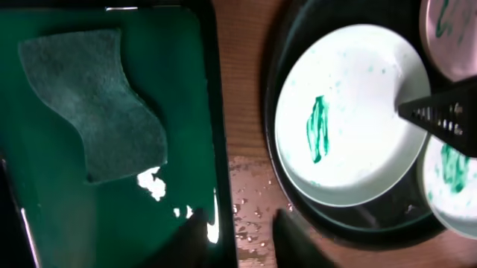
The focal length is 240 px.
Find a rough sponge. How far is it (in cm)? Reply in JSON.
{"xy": [89, 104], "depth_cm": 18.2}
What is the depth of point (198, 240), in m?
0.075
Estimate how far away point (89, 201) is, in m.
0.221
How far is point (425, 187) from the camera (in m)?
0.296
